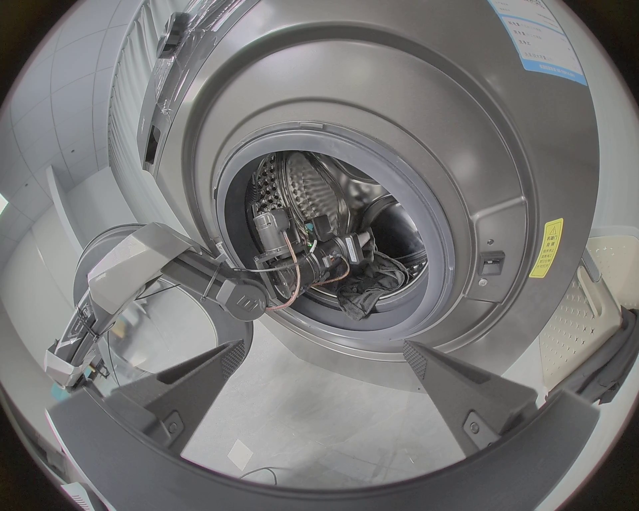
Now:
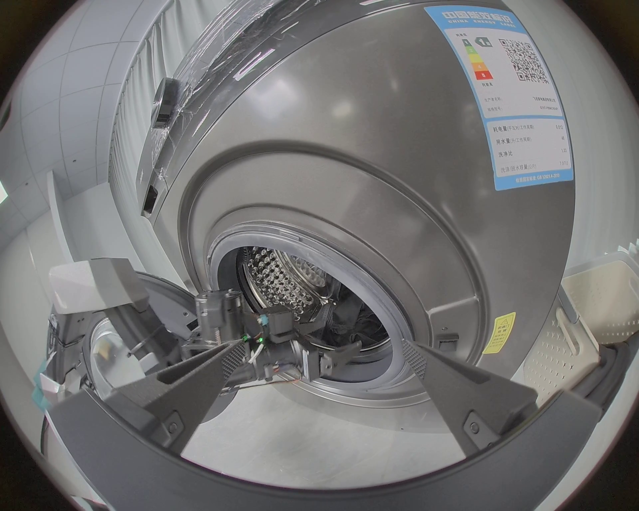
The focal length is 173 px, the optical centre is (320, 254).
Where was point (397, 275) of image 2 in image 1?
[438, 166]
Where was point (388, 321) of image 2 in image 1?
[428, 228]
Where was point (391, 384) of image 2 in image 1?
[420, 327]
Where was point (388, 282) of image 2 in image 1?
[427, 178]
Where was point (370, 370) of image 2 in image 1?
[395, 316]
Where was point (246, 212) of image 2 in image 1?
[258, 119]
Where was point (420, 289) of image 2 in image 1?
[464, 185]
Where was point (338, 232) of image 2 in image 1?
[369, 116]
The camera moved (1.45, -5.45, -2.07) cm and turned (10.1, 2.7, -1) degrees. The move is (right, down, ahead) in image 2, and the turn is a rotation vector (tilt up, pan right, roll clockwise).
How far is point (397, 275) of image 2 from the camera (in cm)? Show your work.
Match in image 1: (438, 166)
Lens distortion: too large to triangulate
Estimated depth ≈ 12.5 cm
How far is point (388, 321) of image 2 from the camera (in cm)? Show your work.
Match in image 1: (428, 228)
Lens distortion: too large to triangulate
Estimated depth ≈ 14.4 cm
